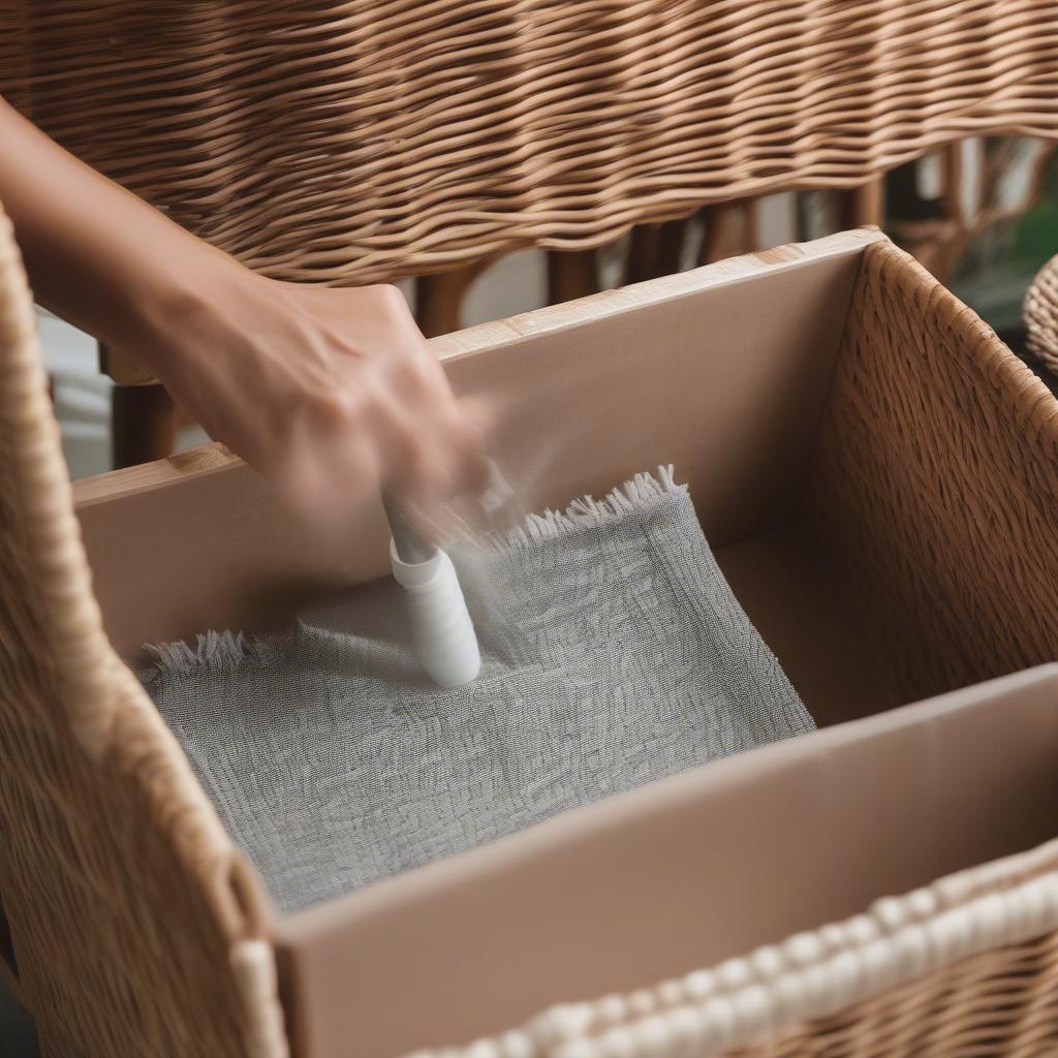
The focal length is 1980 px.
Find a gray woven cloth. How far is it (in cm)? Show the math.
Position in the image: (496, 744)
Edge pixels: (206, 786), (745, 617)
Size in pixels = √((745 - 206)² + (786 - 617)²) = 565 px
Real size ≈ 29.0 cm
Distance from the camera = focal length × real size / size in pixels = 1980 × 29.0 / 565 = 101.6 cm
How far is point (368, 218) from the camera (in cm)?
104.4
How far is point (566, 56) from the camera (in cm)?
104.9
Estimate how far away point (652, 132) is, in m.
1.085
